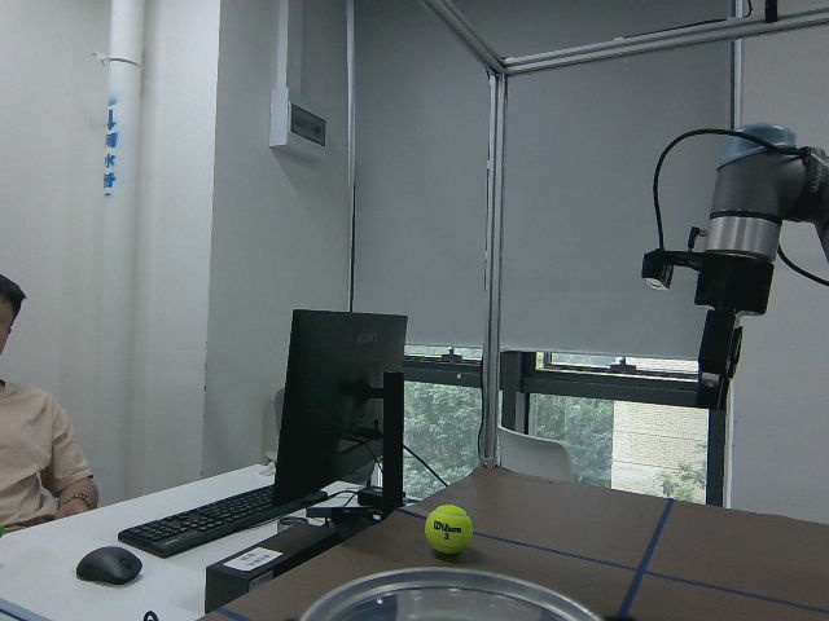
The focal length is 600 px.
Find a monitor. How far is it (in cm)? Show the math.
Position in the image: (343, 378)
Opposite edges: (338, 479), (342, 312)
Span in the image = sqrt((342 - 338)**2 + (479 - 312)**2) = 167 px
True span ~ 31.2 cm
Distance = focal length * true span / span in the image = 600 * 31.2 / 167 = 112.1 cm
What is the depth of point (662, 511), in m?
1.092
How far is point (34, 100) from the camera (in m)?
2.227
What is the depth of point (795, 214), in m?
0.674
